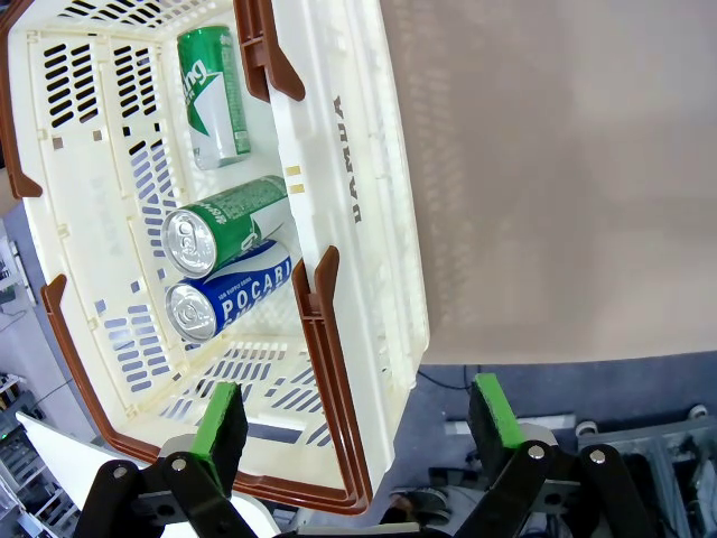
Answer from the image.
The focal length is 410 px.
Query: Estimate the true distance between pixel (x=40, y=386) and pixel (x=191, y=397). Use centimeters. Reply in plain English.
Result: That's roughly 375.9 cm.
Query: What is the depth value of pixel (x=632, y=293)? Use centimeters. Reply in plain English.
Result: Pixel (x=632, y=293) sits about 30.9 cm away.
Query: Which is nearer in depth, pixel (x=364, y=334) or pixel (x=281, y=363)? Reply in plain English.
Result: Pixel (x=364, y=334) sits closer.
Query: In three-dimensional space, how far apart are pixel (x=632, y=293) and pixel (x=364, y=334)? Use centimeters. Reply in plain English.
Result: Around 26.7 cm.
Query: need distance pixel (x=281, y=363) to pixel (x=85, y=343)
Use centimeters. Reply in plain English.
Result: They're about 18.9 cm apart.
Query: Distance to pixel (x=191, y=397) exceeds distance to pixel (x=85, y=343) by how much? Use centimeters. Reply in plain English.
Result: Around 6.8 cm, I think.
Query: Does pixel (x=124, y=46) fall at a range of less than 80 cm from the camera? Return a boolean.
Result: True
